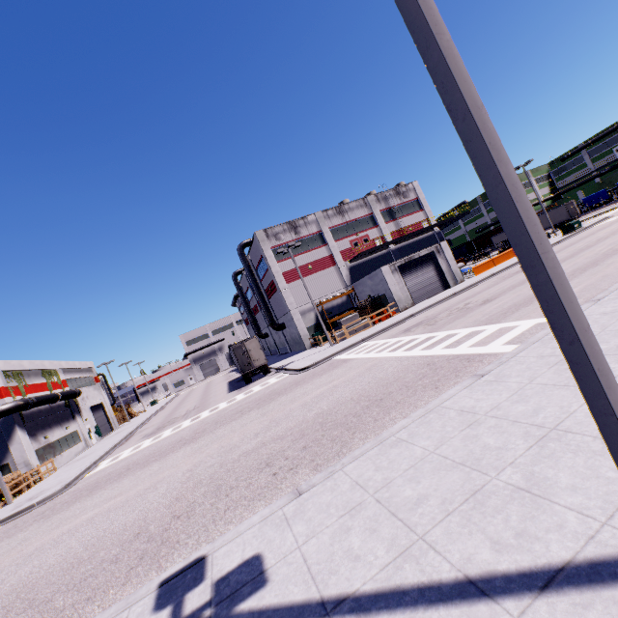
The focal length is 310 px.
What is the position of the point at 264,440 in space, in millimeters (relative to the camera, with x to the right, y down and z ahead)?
(-1575, 4622, 10836)

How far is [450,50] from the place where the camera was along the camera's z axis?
2.51 metres

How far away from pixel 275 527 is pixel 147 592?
7.25ft

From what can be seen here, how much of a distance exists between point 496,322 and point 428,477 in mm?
10186

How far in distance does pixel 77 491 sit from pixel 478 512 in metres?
20.2

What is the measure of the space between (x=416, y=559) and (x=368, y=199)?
4193 cm

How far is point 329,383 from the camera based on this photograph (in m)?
15.0

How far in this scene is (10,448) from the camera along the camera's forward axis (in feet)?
83.9

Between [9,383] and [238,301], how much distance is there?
4567 centimetres

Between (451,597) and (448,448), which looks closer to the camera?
(451,597)

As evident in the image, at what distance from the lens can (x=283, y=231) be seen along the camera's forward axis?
121ft

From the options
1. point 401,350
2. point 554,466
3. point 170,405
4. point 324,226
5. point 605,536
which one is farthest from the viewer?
point 170,405

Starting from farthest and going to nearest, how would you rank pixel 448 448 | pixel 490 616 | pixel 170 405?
pixel 170 405
pixel 448 448
pixel 490 616

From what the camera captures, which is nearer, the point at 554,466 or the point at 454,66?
the point at 454,66

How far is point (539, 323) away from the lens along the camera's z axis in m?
10.2

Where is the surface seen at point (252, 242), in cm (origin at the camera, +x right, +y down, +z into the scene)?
(-714, -836, 3906)

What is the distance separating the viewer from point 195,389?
61.2 m

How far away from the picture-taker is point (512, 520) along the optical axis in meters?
3.40

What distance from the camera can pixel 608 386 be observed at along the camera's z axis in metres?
2.40

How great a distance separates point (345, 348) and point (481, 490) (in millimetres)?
19328

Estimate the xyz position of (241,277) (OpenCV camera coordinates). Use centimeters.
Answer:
(-1194, -558, 5497)

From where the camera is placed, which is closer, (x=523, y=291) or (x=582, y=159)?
(x=523, y=291)

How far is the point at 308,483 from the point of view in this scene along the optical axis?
6051mm
